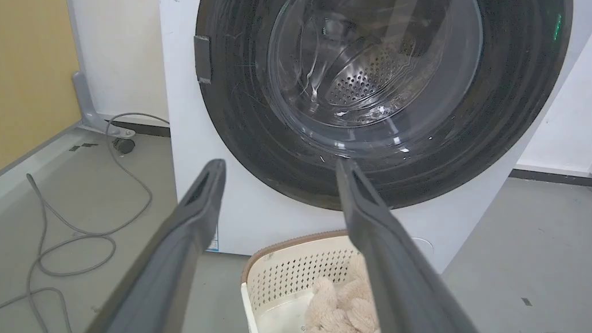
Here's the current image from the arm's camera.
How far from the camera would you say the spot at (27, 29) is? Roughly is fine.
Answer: About 70 centimeters from the camera.
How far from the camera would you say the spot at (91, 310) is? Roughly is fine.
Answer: About 55 centimeters from the camera.
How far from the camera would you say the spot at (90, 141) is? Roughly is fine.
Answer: About 103 centimeters from the camera.
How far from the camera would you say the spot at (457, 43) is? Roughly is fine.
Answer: About 42 centimeters from the camera.
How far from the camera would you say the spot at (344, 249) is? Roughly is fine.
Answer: About 61 centimeters from the camera.
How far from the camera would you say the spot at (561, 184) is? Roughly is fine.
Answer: About 118 centimeters from the camera.
